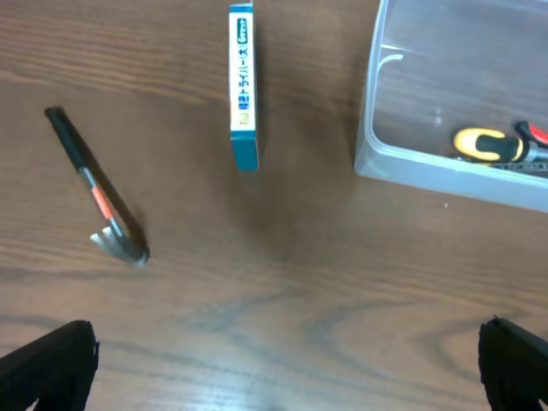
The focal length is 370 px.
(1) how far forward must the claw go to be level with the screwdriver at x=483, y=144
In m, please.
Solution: Approximately 0.285 m.
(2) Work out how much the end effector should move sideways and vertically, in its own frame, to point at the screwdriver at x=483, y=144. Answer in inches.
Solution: The alignment correction needed for the screwdriver at x=483, y=144 in gripper coordinates is 7.3 in right and 1.4 in down.
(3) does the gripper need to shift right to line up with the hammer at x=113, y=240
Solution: no
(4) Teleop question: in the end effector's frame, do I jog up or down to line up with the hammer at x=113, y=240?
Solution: In the gripper's frame, pointing straight at the hammer at x=113, y=240 requires the gripper to move down.
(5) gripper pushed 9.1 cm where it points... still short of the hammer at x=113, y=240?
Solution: yes
